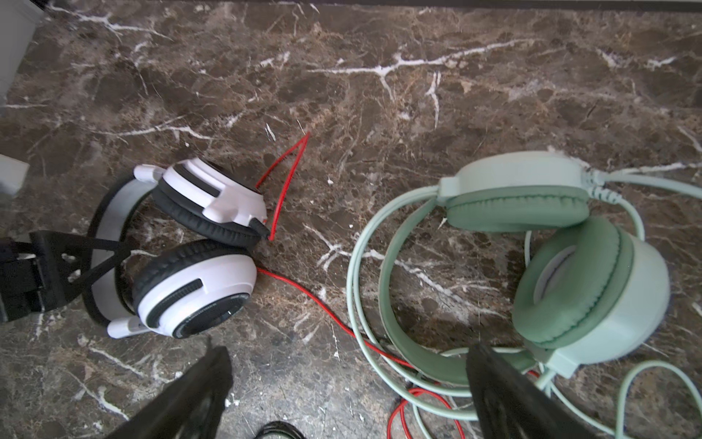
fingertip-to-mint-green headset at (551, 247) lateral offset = 18.0 centimeters right
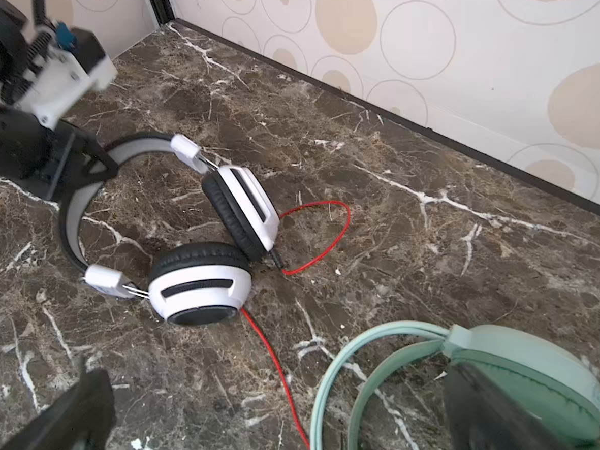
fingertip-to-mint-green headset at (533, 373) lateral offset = 18.2 centimeters right
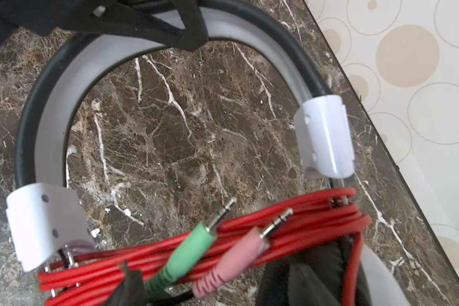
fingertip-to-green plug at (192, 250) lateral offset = 0.9 centimeters left
